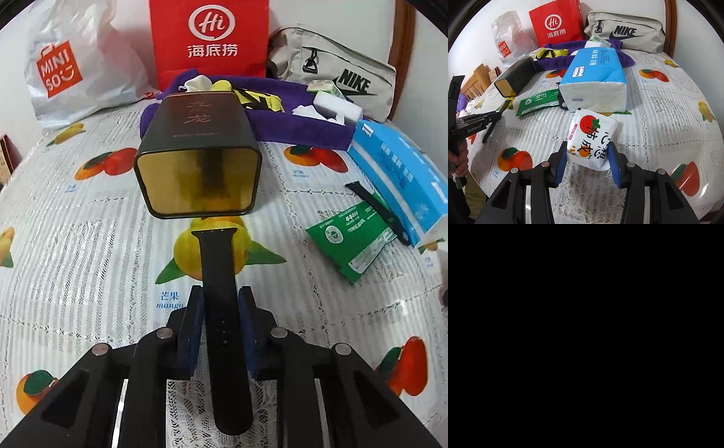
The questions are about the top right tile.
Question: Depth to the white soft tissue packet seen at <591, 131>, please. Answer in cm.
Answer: Estimated at 11.2 cm.

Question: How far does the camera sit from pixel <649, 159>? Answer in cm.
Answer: About 10.6 cm.

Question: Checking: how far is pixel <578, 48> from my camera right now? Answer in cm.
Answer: Roughly 37.8 cm from the viewpoint.

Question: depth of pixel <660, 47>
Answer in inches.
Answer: Estimated at 13.2 in.

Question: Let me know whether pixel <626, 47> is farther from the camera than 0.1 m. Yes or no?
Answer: yes

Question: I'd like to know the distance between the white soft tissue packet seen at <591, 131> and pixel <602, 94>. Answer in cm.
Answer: I'd say 5.2 cm.

